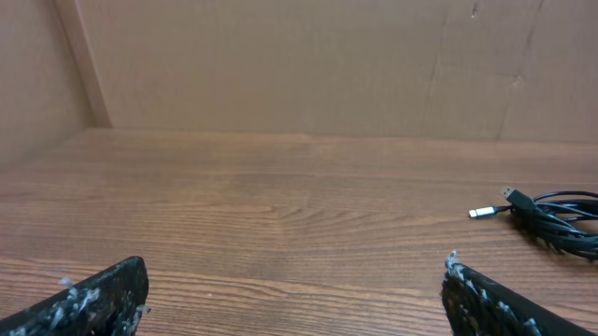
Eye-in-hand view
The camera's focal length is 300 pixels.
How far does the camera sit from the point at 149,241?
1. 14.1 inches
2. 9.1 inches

1. 14.1 inches

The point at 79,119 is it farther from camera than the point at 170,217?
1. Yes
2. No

1. Yes

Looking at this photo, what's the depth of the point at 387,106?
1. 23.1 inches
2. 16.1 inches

1. 23.1 inches

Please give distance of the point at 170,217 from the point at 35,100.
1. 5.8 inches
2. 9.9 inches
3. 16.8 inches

3. 16.8 inches

